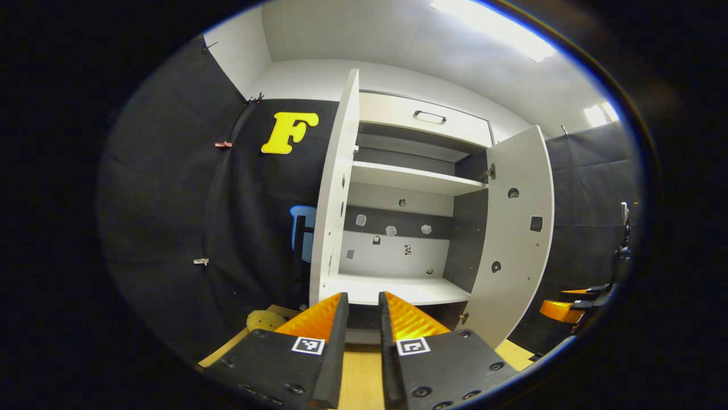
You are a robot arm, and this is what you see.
What is the depth value of the surface at (401, 324)?
1. 0.05m 2. 0.09m
2
Looking at this photo, what's the depth of the surface at (398, 221)?
1. 0.74m 2. 1.55m 3. 0.35m 4. 3.24m
1
Verify: the surface at (488, 303) has smaller depth from the camera than the surface at (439, 150).
1. No 2. Yes
2
how about the surface at (330, 209), is it farther than 0.2m from the camera
1. Yes 2. No
1
Compared with the surface at (286, 312), is the surface at (322, 214) closer to the camera?
1. Yes 2. No
1
